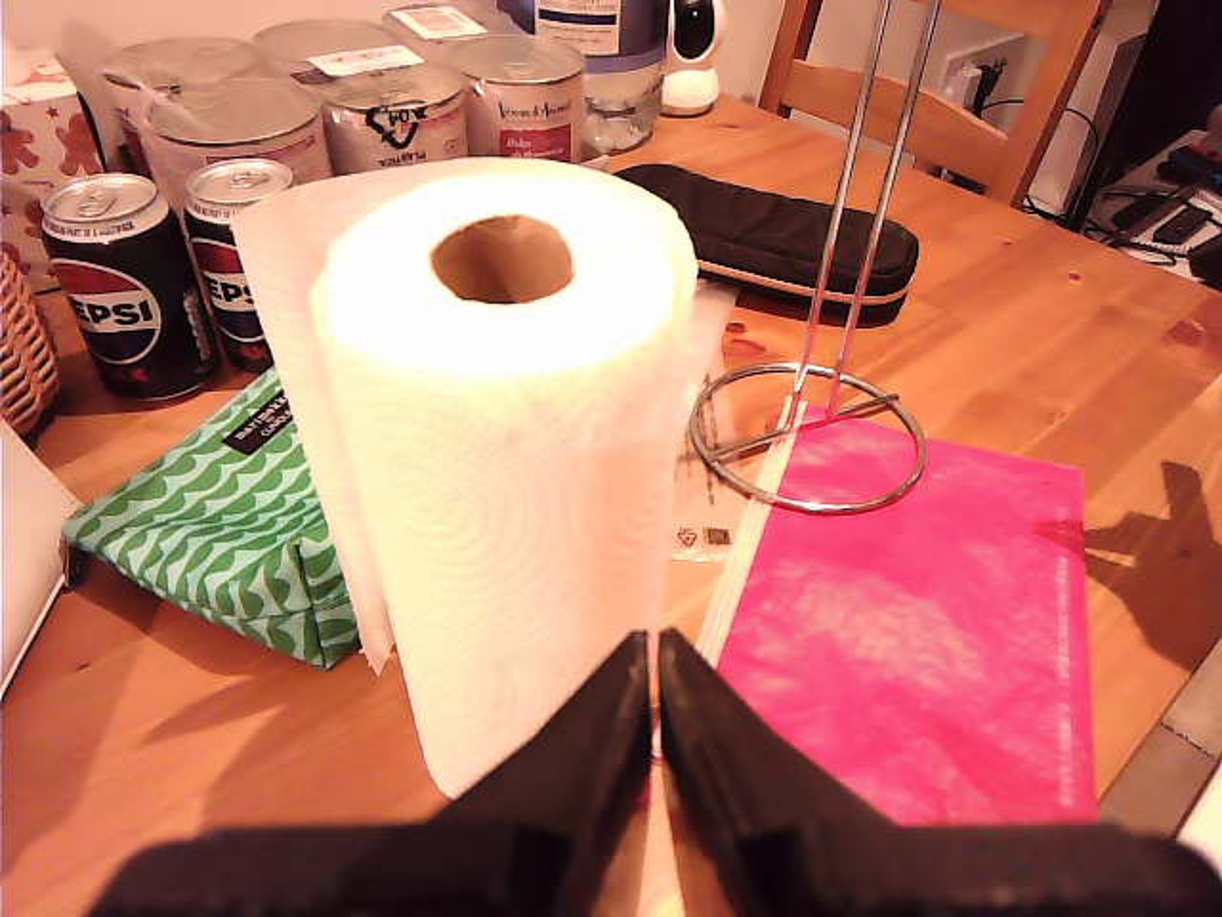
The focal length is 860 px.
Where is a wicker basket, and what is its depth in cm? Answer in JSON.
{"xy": [27, 348], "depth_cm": 44.3}
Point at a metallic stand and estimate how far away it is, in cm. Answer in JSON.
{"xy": [881, 402], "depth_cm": 53.0}
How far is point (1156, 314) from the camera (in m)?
0.638
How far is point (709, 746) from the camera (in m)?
0.094
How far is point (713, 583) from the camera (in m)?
0.418
